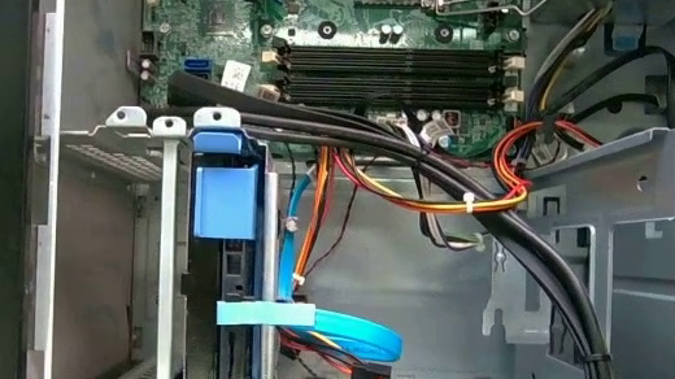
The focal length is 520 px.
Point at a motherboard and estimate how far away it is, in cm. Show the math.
Location: (309, 17)
Edges: (142, 43), (523, 43)
Size in pixels = 523 − 142 = 381 px
Physical size ≈ 24.7 cm
Depth = focal length × physical size / size in pixels = 520 × 24.7 / 381 = 33.7 cm
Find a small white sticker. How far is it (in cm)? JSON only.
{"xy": [236, 72], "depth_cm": 26.4}
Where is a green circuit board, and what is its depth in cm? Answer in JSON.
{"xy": [200, 17], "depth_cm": 33.5}
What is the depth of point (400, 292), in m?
0.347
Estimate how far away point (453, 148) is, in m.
0.329
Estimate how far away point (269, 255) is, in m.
0.203
